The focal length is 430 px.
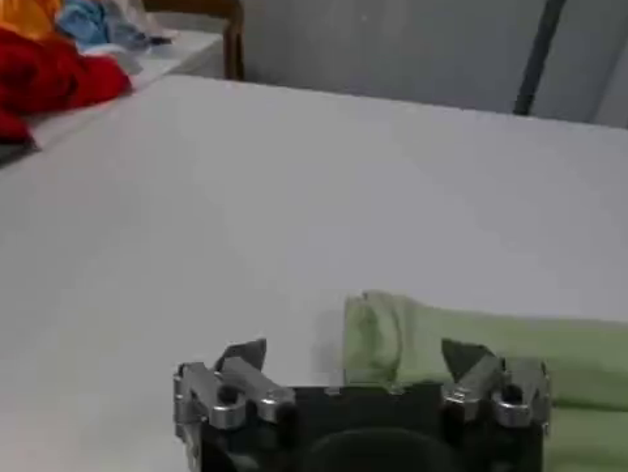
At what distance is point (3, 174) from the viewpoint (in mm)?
443

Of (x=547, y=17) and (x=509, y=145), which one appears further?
(x=547, y=17)

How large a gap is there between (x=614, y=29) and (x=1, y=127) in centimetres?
190.9

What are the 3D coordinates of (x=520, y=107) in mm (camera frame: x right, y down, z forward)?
(861, -533, 1764)

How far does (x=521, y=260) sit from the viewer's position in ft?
1.188

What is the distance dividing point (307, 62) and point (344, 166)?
1538mm

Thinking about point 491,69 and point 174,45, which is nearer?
point 174,45

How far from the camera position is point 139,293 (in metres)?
0.319

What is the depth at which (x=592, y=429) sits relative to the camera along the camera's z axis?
0.239 m

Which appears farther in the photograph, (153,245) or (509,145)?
(509,145)

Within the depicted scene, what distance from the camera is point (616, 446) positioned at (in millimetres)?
230

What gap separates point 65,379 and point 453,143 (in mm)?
475

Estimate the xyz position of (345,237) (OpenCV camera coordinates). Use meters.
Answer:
(0.028, 0.001, 0.380)

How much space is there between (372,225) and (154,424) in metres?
0.240

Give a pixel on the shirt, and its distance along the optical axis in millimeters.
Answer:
(616, 368), 274 millimeters

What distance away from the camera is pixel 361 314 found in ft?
0.972

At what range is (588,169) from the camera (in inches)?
19.67

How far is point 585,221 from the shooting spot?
41.3 cm
